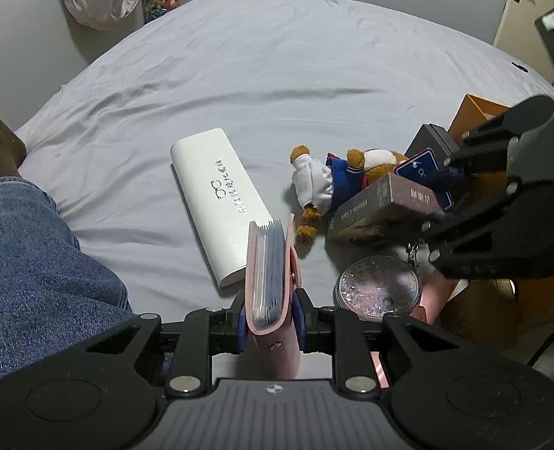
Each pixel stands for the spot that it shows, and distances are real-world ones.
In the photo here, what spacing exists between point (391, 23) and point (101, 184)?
1.013 meters

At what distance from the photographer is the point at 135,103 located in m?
0.380

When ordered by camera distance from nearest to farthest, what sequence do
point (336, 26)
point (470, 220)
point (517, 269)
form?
1. point (517, 269)
2. point (470, 220)
3. point (336, 26)

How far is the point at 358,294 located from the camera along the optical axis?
21.6 centimetres

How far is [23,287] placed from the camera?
0.347ft

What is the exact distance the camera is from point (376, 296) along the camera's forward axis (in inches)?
8.34

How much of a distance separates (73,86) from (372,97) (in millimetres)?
559

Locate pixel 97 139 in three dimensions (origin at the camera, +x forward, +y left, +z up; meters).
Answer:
(0.338, 0.243, 0.116)

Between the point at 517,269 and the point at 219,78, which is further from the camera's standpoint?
the point at 219,78

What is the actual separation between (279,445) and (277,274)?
10.1 centimetres

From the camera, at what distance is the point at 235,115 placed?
0.371m

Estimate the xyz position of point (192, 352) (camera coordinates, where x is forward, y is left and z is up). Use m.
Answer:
(0.073, 0.023, -0.034)

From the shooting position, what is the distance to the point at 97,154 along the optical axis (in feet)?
1.055

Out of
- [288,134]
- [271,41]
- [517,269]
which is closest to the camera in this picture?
[517,269]

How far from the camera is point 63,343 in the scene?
100 millimetres

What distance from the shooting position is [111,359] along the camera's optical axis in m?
0.062

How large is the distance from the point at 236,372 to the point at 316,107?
13.72 inches

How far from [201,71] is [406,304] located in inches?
18.15

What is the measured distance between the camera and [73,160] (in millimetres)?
316

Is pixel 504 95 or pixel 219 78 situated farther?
pixel 504 95

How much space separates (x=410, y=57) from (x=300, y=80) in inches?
14.14

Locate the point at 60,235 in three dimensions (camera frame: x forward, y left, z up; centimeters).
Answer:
(20.0, 18.0, -0.9)

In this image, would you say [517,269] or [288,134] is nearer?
[517,269]
